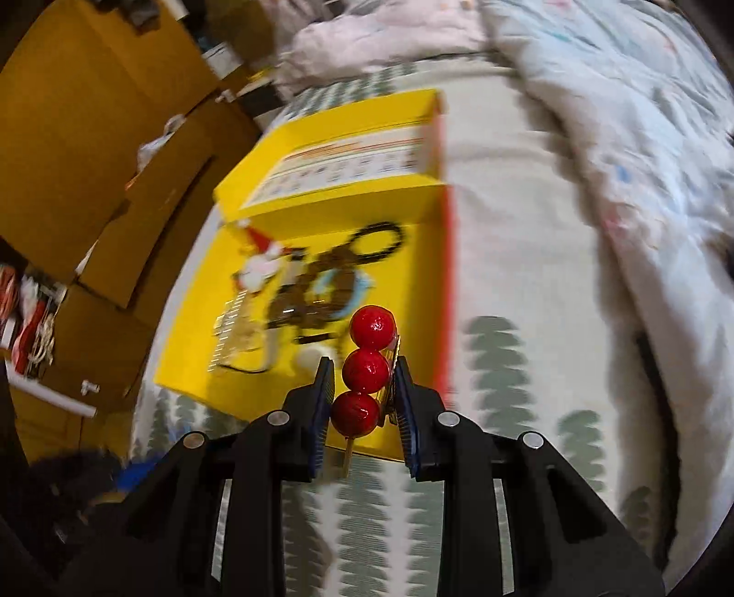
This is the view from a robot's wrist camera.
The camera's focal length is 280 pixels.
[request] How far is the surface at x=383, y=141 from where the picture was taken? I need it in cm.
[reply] 38.7 centimetres
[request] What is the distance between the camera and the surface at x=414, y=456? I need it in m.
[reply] 0.071 metres
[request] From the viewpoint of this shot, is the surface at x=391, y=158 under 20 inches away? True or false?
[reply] true
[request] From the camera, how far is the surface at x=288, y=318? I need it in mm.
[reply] 297 millimetres
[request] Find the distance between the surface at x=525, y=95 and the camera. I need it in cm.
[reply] 38.8 centimetres
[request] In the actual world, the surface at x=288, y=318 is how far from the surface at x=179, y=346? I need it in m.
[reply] 0.168 metres
